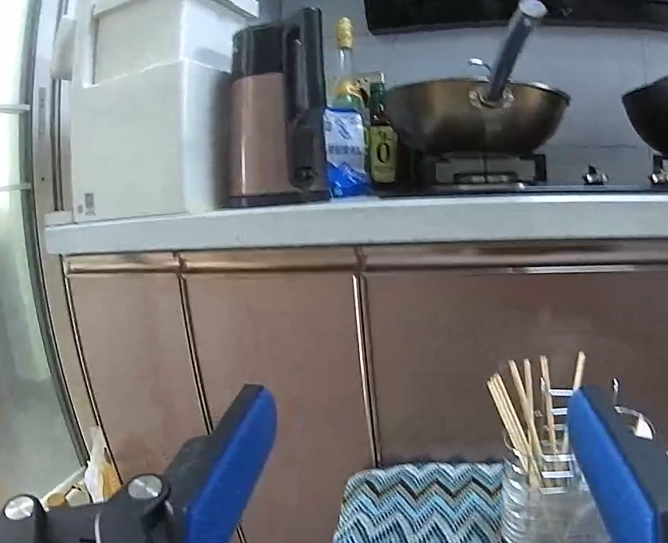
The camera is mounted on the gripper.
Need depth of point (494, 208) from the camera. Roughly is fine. 50 centimeters
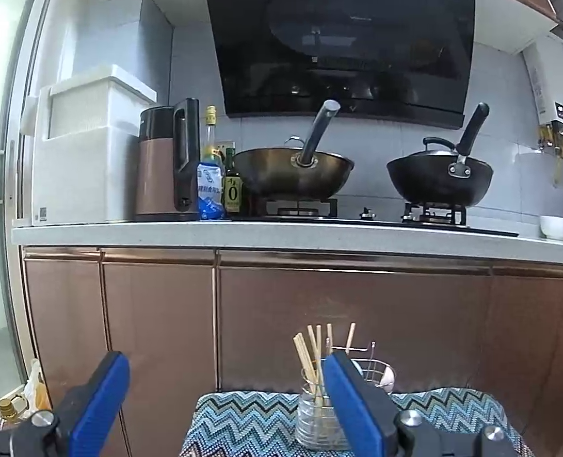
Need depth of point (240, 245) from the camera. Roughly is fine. 57 centimeters
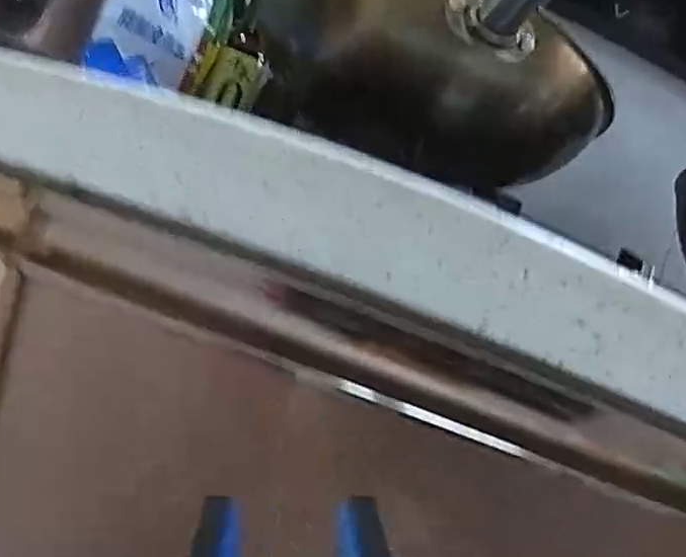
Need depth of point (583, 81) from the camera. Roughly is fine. 42 centimeters
